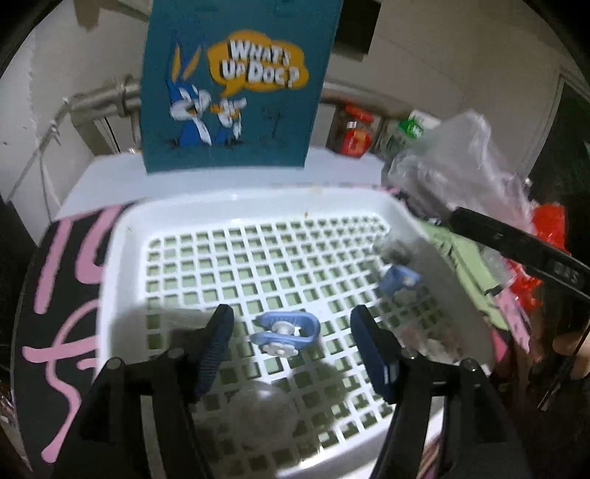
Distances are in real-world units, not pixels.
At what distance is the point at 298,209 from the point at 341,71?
61.01 inches

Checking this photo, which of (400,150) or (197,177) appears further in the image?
(400,150)

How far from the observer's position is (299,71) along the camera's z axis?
0.250 m

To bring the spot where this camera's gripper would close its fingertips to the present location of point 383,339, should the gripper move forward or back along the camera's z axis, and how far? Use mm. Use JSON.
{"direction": "back", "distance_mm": 47}

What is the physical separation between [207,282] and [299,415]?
120 millimetres

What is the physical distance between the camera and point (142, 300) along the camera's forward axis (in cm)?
14.5

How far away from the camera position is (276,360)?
14.1cm

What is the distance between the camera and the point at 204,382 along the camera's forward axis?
2.66 inches

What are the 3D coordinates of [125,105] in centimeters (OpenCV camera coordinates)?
(-27.9, -24.1, 24.2)

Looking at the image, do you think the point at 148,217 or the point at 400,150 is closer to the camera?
the point at 148,217

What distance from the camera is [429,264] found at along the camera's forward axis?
0.222 metres

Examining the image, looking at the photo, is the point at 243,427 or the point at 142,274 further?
the point at 142,274

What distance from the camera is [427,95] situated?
1430 millimetres

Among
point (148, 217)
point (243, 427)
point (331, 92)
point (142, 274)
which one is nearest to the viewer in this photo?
point (243, 427)

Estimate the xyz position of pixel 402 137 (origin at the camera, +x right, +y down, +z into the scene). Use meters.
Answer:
(0.231, -0.233, 0.394)

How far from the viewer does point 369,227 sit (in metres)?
0.260

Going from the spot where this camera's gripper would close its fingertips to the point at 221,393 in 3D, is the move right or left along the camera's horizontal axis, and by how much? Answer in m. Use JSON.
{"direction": "left", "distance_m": 0.044}

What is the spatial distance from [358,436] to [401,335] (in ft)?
0.266

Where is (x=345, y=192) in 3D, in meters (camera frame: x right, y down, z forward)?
(0.063, -0.067, 0.257)

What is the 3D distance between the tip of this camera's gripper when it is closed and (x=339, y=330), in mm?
57

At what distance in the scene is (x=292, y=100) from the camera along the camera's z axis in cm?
28.4

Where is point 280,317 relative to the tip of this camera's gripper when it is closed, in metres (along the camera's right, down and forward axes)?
(-0.007, 0.010, 0.013)

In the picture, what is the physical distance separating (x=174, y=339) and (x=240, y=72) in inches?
12.60

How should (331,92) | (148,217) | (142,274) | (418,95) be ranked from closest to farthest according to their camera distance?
(142,274)
(148,217)
(331,92)
(418,95)

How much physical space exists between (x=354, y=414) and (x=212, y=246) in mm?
178

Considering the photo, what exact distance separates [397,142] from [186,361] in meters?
0.508

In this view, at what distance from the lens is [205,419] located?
0.333ft
